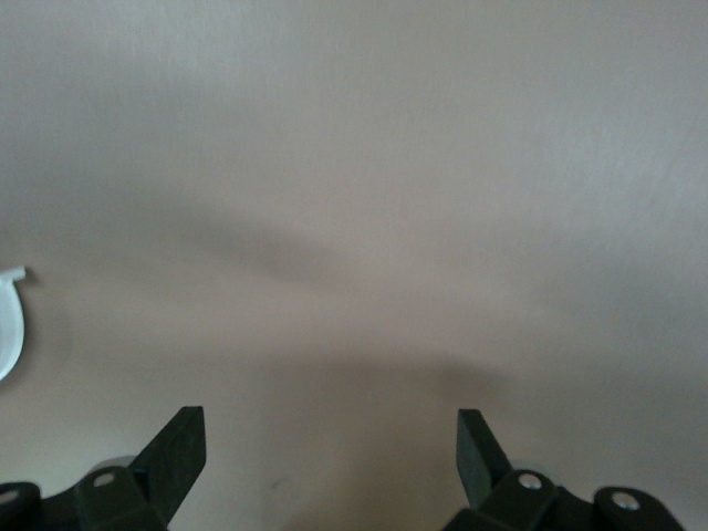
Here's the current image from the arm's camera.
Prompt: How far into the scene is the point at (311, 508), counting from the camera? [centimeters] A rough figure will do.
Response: 38 cm.

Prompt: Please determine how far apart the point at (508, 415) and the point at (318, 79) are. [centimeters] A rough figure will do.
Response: 29 cm.

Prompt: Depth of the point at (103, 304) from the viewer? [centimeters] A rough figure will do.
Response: 34 cm.

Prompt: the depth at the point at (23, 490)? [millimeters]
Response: 103 mm.

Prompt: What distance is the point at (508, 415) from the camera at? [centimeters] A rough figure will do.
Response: 34 cm.

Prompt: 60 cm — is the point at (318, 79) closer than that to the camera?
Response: Yes.

